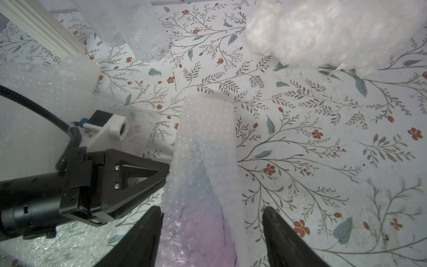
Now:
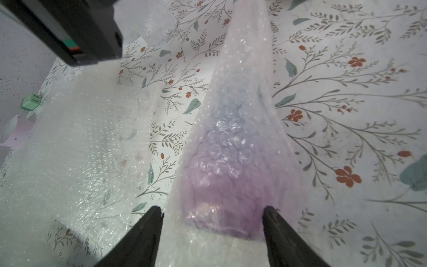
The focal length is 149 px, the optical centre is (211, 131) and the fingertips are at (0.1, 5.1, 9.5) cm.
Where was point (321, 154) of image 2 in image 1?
[285, 207]
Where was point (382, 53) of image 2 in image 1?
[333, 132]
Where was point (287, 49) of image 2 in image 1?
[269, 107]
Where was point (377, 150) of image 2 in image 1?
[322, 210]
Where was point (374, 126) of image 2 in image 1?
[322, 190]
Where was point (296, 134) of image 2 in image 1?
[269, 186]
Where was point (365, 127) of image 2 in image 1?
[317, 190]
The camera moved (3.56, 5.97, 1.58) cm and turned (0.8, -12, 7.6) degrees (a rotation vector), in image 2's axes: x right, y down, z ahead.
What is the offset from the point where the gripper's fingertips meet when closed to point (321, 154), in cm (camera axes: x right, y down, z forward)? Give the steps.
Match in image 1: (285, 207)
Lens distortion: small, but non-square pixels can throw off triangulation
Estimated depth: about 16.1 cm
Right of the camera = (x - centre x) * depth / focal length = (321 - 211) * 16.1 / 149 = 11.9 cm
Down from the camera = (y - centre y) * depth / focal length = (154 - 131) * 16.1 / 149 = 2.5 cm
From the fingertips = (right, down, depth) - fingertips = (11.9, 2.5, 16.1) - (0.1, 5.1, 9.5) = (11.8, -2.6, 6.6) cm
If I closed now, would that point be between the fingertips? no
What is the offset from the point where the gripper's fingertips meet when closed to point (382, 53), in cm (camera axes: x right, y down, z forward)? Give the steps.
Match in image 1: (333, 132)
Lens distortion: small, but non-square pixels can throw off triangulation
Estimated depth: about 17.0 cm
Right of the camera: about 19.6 cm
Down from the camera: about -8.3 cm
From the fingertips = (right, down, depth) - fingertips = (19.6, -8.3, 17.0) - (0.1, 5.1, 9.5) = (19.5, -13.4, 7.5) cm
If I closed now, would that point be between the fingertips? no
